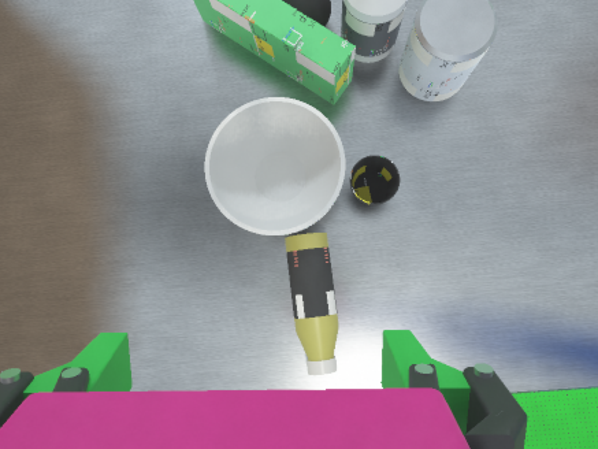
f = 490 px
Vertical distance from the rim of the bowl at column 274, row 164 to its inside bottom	0.059 m
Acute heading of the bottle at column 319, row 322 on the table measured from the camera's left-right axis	83°
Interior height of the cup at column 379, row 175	0.043 m
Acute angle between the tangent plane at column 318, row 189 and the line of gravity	46°
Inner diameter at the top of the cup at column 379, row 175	0.047 m
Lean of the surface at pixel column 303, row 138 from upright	46°
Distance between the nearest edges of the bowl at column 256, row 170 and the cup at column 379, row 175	0.007 m
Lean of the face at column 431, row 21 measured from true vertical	90°
